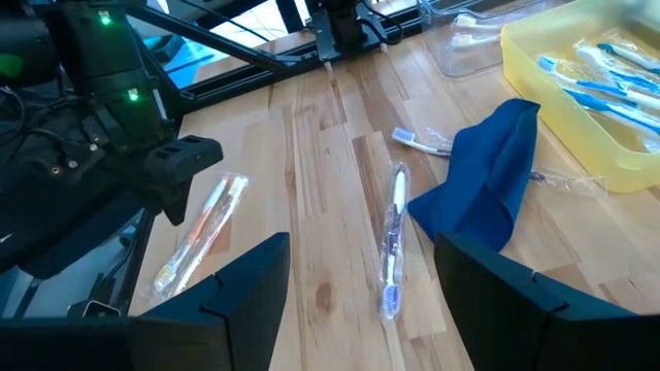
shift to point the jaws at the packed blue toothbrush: 4.8cm right; 12.7cm down
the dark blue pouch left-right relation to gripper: right
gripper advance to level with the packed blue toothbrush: 21.5cm
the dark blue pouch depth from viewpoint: 34.9cm
